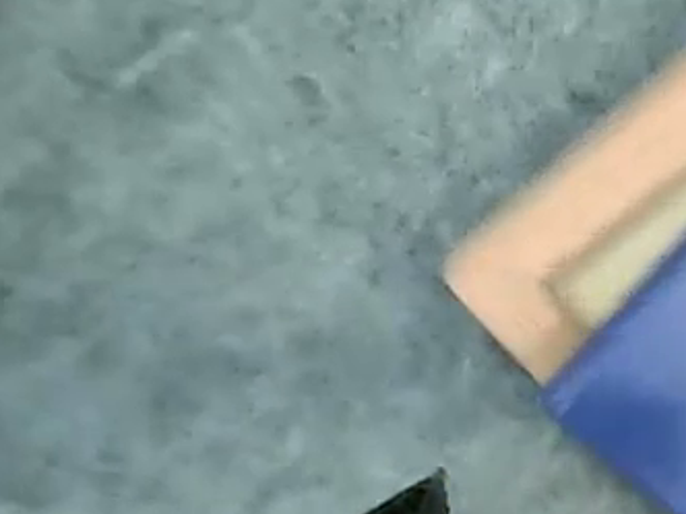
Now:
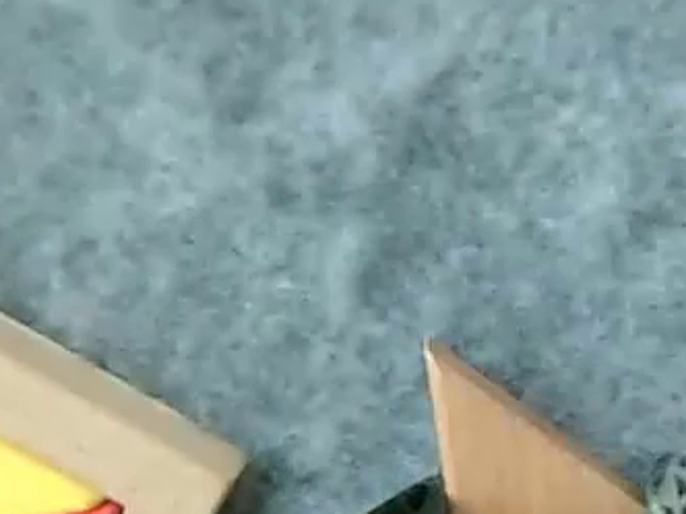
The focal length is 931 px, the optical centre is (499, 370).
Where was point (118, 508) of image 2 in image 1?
out of view
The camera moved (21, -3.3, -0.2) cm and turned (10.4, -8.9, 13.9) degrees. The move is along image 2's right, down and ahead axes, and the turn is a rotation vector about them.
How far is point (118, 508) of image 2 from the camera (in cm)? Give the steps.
In image 1: out of view, so can't triangulate
Depth by eye ≈ 11.7 cm
